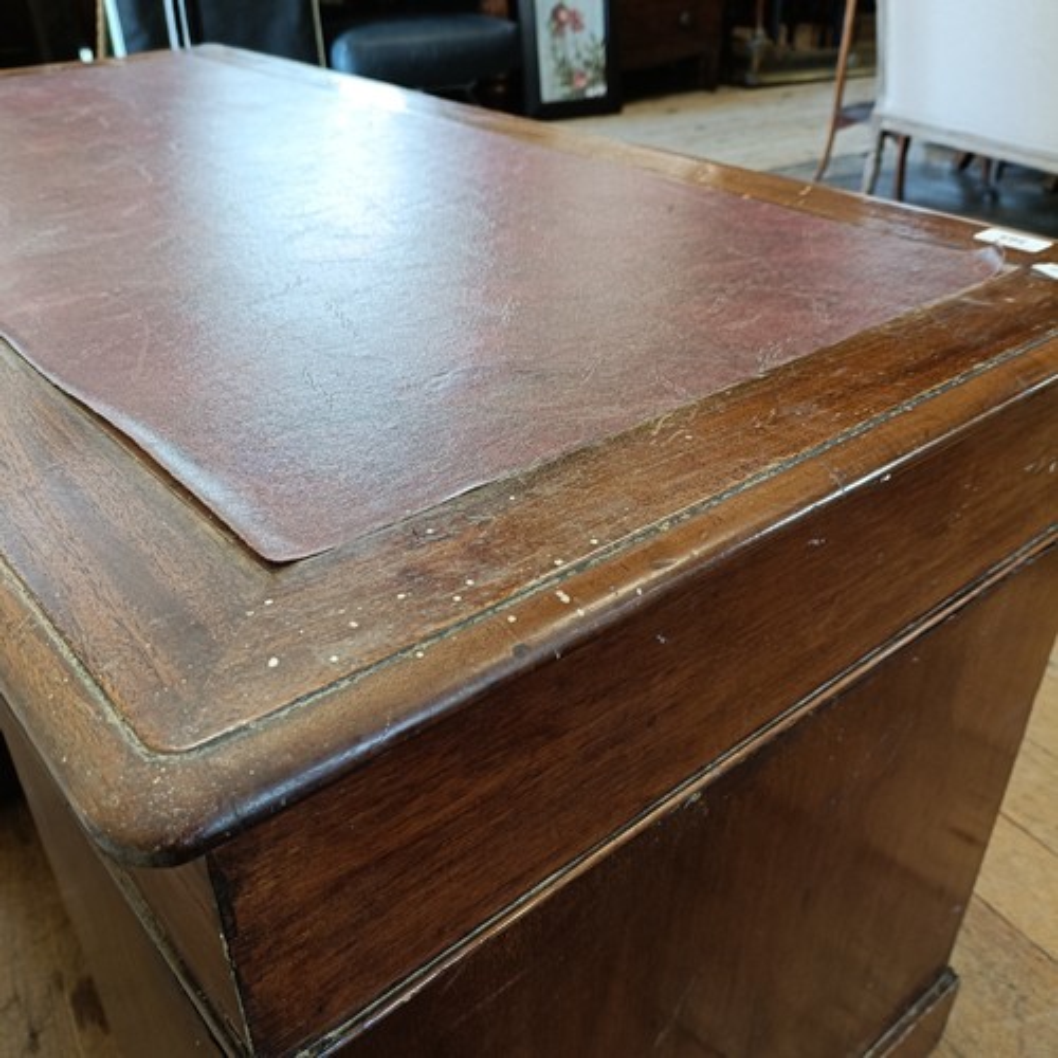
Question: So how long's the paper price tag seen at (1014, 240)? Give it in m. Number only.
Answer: 0.06

